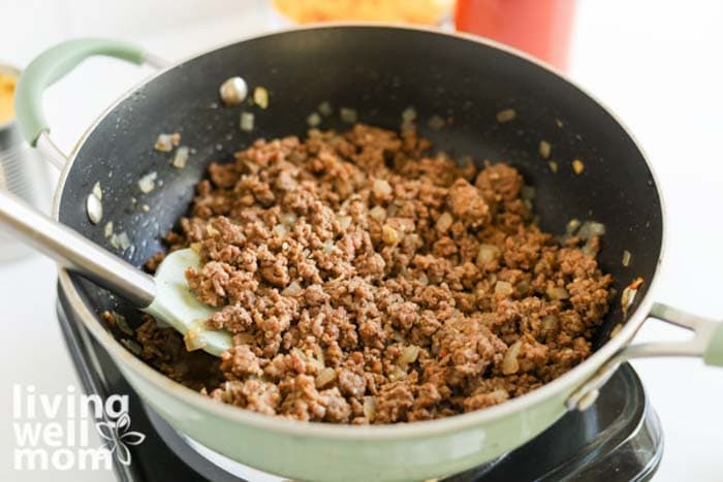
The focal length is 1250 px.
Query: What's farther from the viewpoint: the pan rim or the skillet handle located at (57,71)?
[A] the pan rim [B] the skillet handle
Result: B
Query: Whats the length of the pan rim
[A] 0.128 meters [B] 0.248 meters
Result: B
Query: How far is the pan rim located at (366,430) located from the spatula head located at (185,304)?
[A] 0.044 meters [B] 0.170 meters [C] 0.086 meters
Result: B
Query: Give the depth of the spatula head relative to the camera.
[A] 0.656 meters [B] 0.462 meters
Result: A
